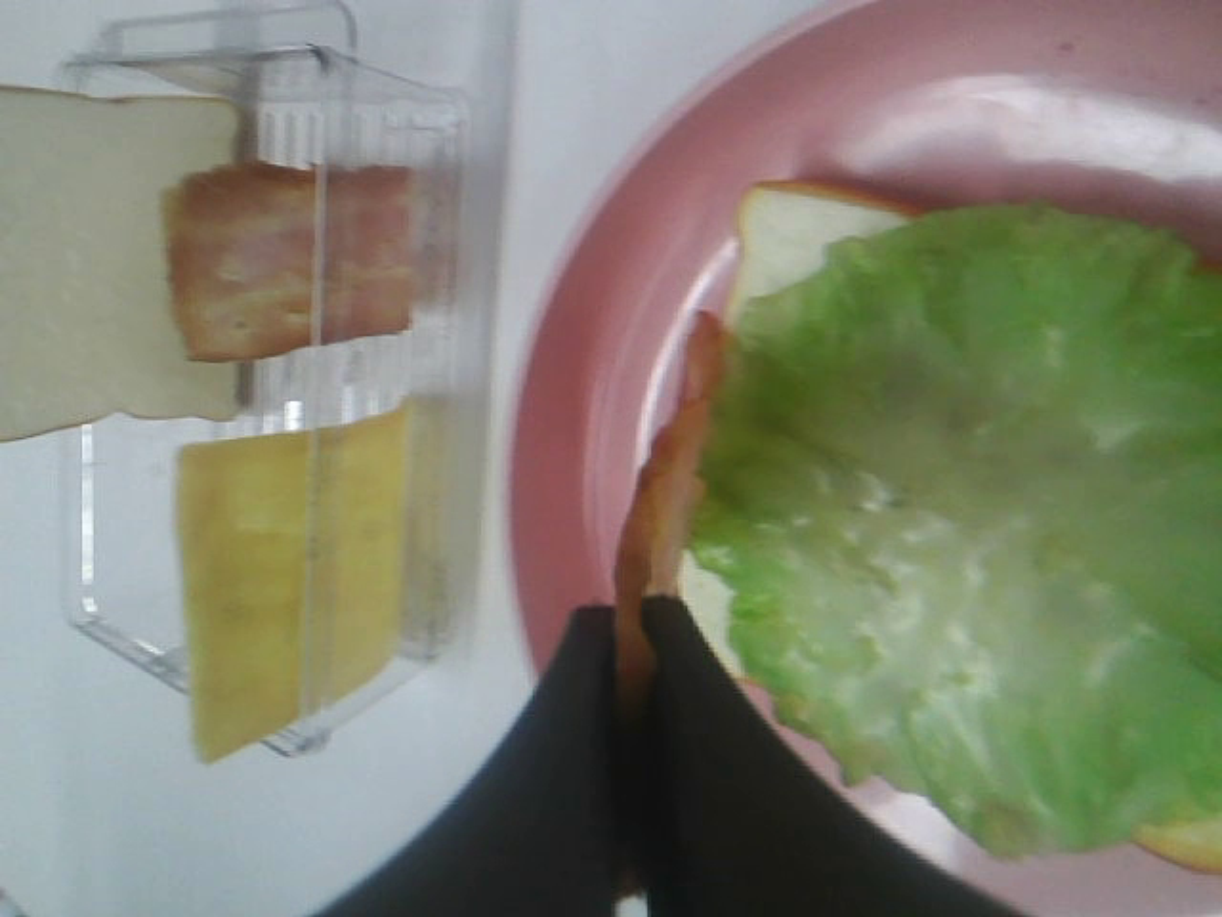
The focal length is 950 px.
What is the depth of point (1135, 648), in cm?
15.4
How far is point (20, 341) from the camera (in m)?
0.27
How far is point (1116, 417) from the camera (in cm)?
15.1
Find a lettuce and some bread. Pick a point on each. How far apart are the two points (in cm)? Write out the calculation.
Lettuce: at (955, 575), depth: about 16.9 cm
Bread: at (802, 230), depth: about 18.1 cm
Difference across the image: about 6.8 cm
Depth difference = 18.1 - 16.9 = 1.2 cm
Total distance = sqrt(difference across the image^2 + depth difference^2) = sqrt(6.8^2 + 1.2^2) = 6.9 cm
